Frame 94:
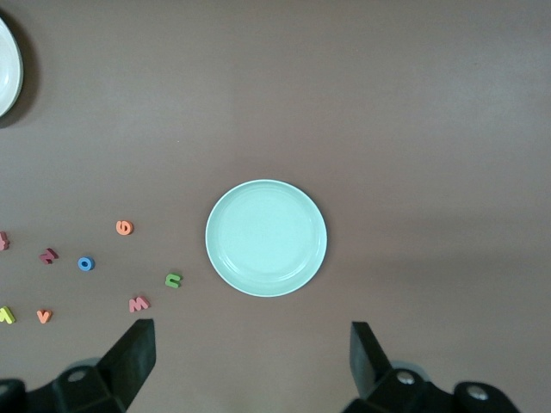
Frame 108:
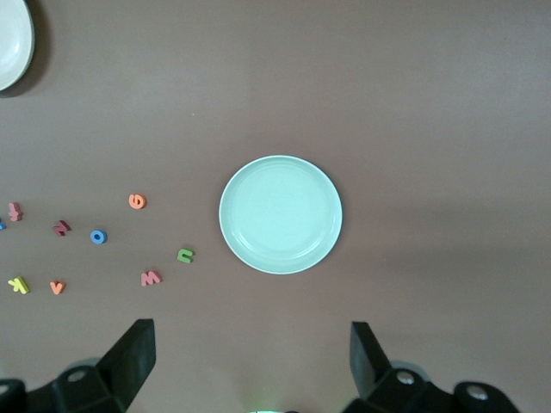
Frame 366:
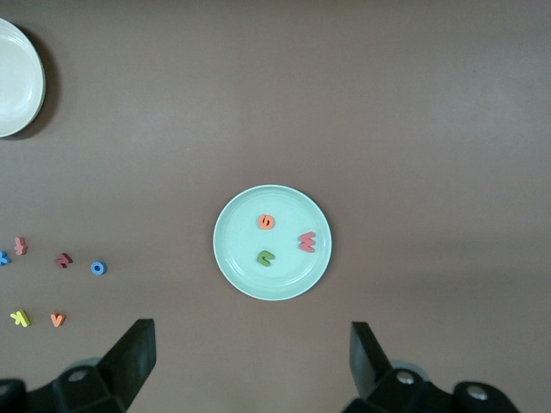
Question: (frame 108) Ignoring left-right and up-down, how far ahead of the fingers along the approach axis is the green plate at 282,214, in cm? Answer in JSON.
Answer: {"estimate_cm": 39.7}

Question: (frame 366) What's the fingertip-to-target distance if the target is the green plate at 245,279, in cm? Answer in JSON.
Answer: {"estimate_cm": 42.8}

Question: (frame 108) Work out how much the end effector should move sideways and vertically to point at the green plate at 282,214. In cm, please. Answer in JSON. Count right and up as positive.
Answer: {"right_cm": 2.2, "up_cm": 0.2}

